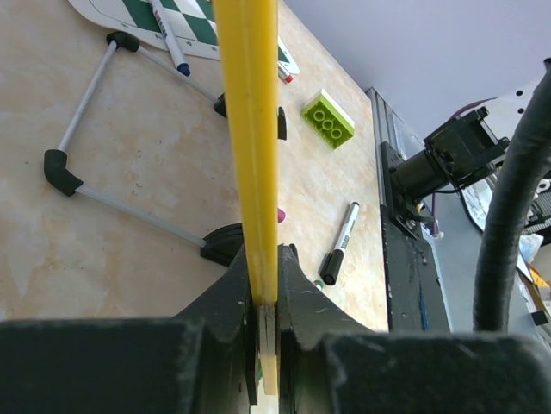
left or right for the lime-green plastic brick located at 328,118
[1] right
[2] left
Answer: 1
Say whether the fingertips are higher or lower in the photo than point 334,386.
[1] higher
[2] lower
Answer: 1
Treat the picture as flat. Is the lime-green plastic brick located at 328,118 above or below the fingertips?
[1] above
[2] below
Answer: 1
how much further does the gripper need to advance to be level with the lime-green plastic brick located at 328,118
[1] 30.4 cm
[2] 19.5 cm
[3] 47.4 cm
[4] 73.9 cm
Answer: 1
